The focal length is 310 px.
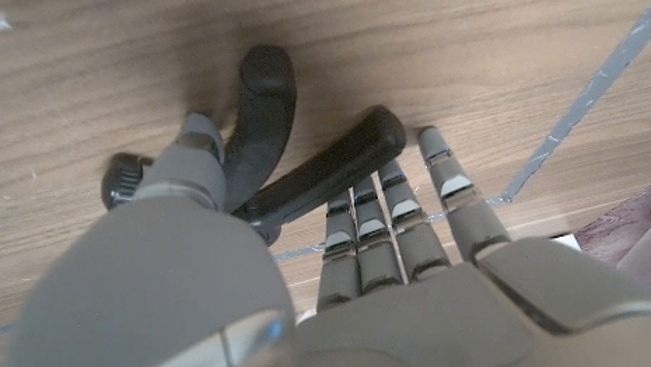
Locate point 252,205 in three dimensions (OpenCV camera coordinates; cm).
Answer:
(-4.0, 1.2, 18.1)

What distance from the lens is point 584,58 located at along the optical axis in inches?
6.07

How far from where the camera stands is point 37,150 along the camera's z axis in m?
0.137

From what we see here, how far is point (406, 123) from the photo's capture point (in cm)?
16.8

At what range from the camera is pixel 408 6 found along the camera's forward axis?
11.7 centimetres

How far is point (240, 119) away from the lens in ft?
0.407

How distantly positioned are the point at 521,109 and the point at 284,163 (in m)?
0.139

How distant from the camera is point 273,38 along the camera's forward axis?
117 millimetres

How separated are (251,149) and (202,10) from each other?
0.147 feet

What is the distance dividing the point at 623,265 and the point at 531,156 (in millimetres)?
425

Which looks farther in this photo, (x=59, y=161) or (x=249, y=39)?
(x=59, y=161)

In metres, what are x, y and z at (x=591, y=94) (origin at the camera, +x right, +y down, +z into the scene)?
(0.160, -0.049, 0.179)

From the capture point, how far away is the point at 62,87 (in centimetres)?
11.9

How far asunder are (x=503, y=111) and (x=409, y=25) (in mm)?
89

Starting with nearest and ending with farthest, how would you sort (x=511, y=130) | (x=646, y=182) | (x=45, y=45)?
(x=45, y=45)
(x=511, y=130)
(x=646, y=182)

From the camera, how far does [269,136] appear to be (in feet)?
0.413

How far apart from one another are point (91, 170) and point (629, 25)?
257 mm

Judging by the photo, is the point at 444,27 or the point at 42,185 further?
the point at 42,185

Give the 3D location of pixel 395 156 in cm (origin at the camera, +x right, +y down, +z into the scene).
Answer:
(3.5, -1.2, 15.1)

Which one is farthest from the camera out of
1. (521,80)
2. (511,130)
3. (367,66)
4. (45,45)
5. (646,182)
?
(646,182)

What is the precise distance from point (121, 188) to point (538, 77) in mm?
205

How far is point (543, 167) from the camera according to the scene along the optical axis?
0.245m

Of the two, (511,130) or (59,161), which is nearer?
(59,161)
